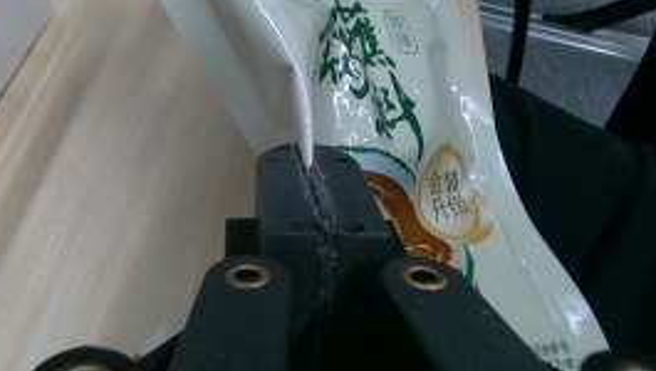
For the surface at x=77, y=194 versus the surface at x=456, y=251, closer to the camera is the surface at x=456, y=251.
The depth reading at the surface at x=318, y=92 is 13.1 centimetres.
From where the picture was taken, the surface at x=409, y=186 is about 14.2 centimetres away.
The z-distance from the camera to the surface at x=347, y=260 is 8.2 centimetres.
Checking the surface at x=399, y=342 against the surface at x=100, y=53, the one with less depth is the surface at x=399, y=342.
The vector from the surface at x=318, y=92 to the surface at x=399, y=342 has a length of 7.5 centimetres.
